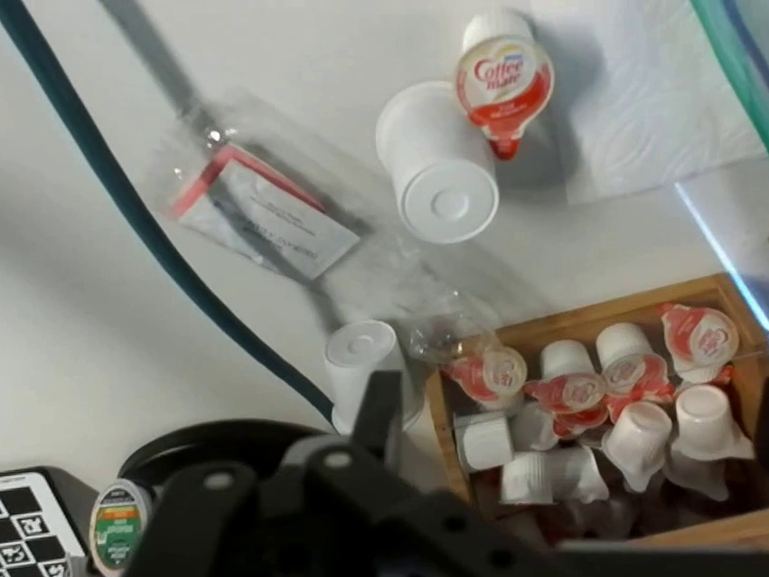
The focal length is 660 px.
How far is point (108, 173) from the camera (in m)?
0.228
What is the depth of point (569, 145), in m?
0.280
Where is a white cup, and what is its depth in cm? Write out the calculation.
Pixel: (435, 155)
Edges: (409, 86), (466, 239)
Apparent span = sqrt((466 - 409)**2 + (239 - 86)**2) = 163 px
Actual span ~ 6.3 cm
Distance from the camera = focal length * actual span / apparent span = 660 * 6.3 / 163 = 25.5 cm
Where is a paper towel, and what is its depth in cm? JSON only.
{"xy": [651, 120], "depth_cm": 27.5}
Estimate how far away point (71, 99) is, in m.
0.212
